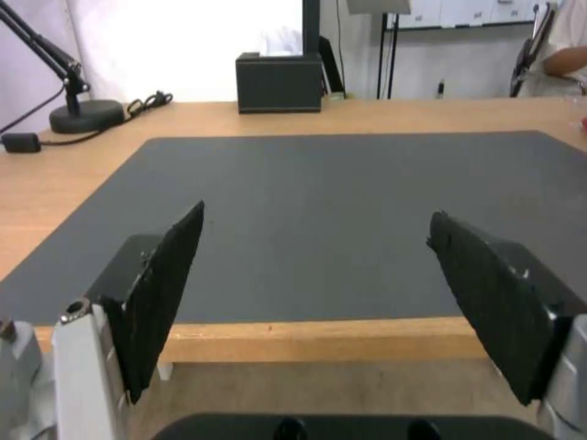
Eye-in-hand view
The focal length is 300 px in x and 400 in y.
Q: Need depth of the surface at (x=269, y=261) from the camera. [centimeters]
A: 31.7 centimeters
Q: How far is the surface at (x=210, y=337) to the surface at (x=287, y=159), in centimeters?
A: 31.2 centimeters
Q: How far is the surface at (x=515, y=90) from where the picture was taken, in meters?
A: 1.906 meters
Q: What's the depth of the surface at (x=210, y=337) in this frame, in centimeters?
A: 25.0 centimeters
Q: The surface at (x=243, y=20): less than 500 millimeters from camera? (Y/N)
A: N
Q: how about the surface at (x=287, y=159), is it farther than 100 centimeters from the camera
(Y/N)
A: N
